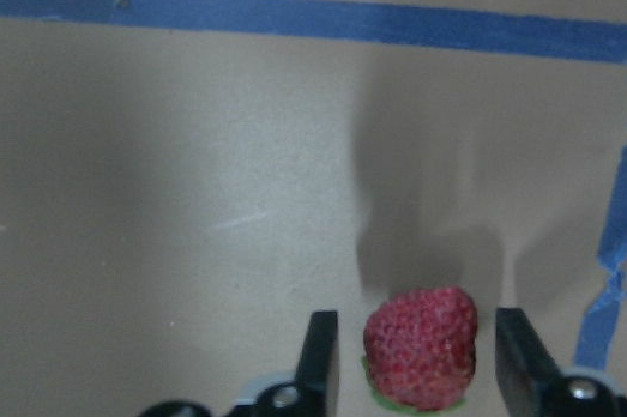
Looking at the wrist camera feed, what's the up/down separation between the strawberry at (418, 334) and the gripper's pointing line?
0.009 meters up.

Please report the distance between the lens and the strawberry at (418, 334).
About 0.146 meters.

